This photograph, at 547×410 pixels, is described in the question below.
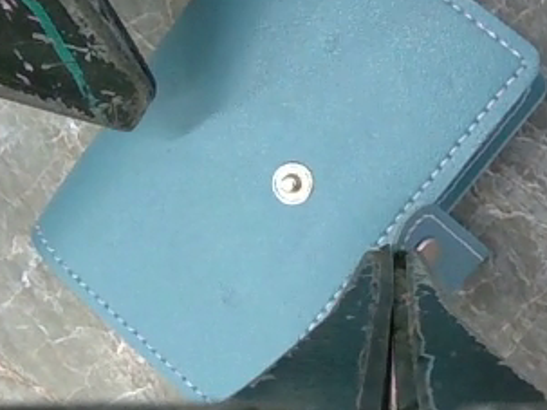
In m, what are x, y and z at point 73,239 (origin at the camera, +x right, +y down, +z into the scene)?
(-0.044, 0.008, 0.187)

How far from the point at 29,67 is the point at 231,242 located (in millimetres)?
53

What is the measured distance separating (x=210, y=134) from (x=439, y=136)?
50mm

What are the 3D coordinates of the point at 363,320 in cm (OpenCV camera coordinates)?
(1.2, 1.5, 10.4)

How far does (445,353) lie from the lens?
91mm

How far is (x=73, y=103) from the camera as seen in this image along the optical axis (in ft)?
0.503

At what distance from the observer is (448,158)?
0.153m

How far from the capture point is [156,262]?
17.9 centimetres

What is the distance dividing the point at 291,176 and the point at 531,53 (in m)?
0.055

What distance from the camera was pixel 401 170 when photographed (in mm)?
156

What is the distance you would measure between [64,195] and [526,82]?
0.107 m

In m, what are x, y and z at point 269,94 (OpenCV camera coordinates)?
(0.000, -0.023, 0.165)

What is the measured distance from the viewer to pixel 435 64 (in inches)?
6.01

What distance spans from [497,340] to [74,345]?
11.3cm

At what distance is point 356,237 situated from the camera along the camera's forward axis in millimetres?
160

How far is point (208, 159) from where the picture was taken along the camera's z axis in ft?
0.564

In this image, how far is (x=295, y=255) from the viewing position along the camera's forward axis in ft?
0.543

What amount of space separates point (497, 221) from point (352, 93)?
0.057m
